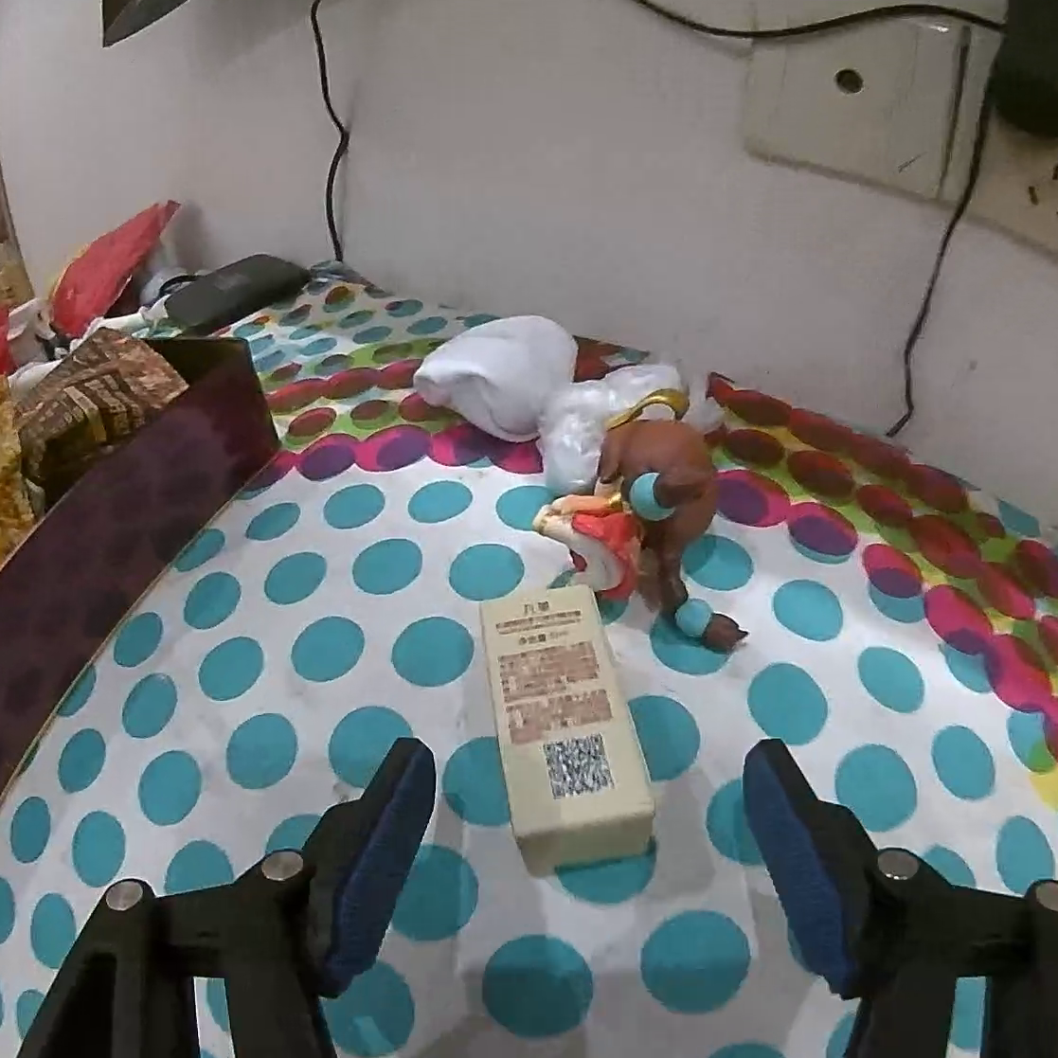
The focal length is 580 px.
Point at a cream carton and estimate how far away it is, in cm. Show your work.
Pixel: (567, 728)
Edge pixels: (498, 740), (629, 713)
Size in pixels = sqrt((629 - 498)**2 + (740 - 713)**2) = 134 px
Actual size ~ 2.8 cm
Depth = focal length * actual size / size in pixels = 580 * 2.8 / 134 = 12.1 cm
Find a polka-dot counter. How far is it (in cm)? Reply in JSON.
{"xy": [733, 903], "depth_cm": 12.1}
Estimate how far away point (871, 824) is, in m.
0.13
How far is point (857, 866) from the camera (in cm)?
7.4
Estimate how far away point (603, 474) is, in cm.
17.1
